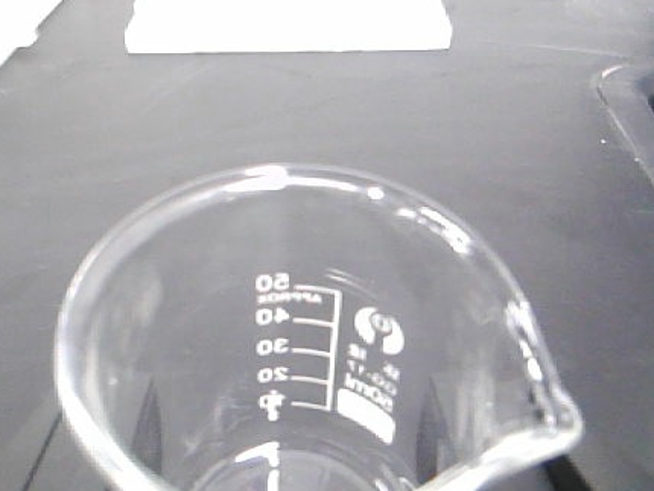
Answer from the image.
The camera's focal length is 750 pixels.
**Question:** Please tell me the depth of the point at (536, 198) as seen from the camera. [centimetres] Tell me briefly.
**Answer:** About 35.9 centimeters from the camera.

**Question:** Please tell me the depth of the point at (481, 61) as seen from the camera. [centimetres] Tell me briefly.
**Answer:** About 49.2 centimeters from the camera.

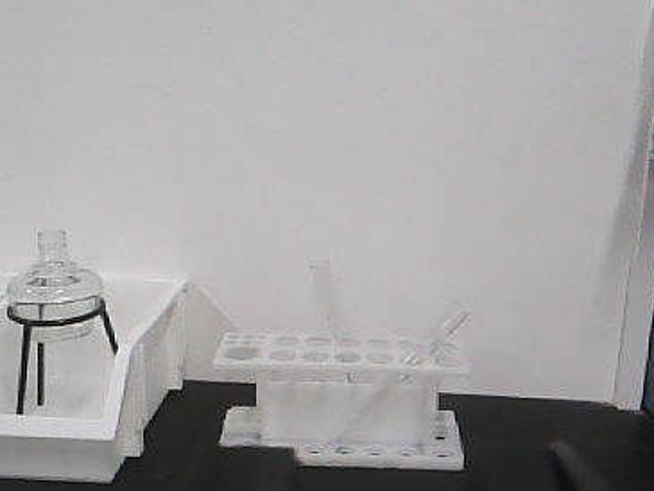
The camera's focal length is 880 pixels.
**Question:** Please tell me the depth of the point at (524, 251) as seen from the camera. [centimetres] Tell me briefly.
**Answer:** About 86.9 centimeters from the camera.

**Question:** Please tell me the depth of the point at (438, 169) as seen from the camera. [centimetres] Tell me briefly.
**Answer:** About 85.5 centimeters from the camera.

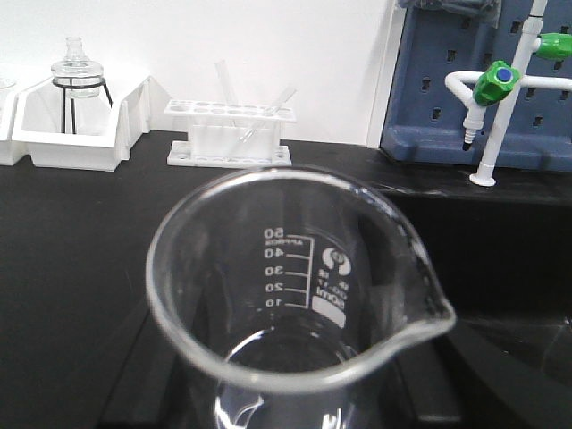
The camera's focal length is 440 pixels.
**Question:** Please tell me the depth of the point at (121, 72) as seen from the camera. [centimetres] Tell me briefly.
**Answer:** About 84.9 centimeters from the camera.

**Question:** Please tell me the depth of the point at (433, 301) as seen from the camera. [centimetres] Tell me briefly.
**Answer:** About 9.6 centimeters from the camera.

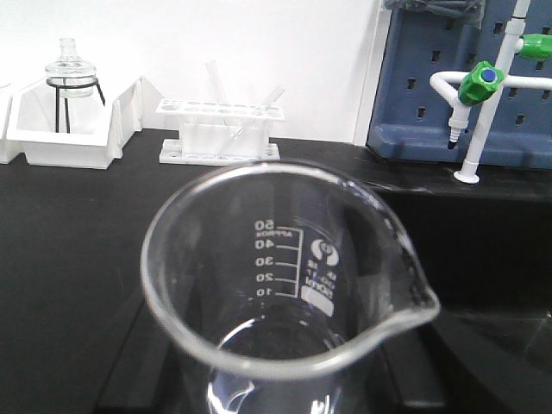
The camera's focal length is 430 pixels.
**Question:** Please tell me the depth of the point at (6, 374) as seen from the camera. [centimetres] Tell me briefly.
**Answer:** About 36.3 centimeters from the camera.

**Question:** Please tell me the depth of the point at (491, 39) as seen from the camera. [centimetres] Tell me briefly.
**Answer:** About 80.0 centimeters from the camera.

